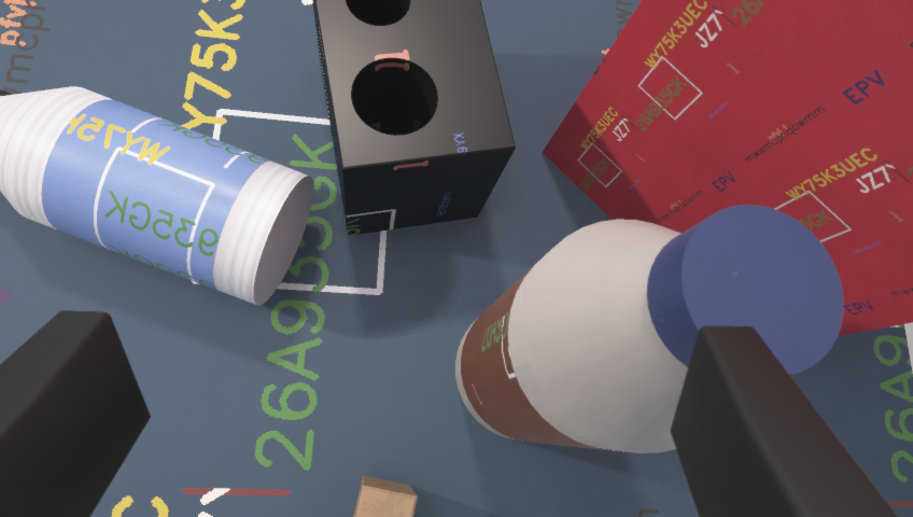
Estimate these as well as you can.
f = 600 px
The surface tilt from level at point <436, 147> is 0 degrees.
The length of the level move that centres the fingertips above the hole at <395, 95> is 10.0 cm.
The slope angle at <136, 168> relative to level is 2 degrees.
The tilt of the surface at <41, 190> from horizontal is 44 degrees.
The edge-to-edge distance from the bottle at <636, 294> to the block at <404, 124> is 4.2 cm.
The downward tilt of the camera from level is 73 degrees.
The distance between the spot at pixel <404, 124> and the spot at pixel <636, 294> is 15.7 cm.
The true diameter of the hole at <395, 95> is 2.9 cm.
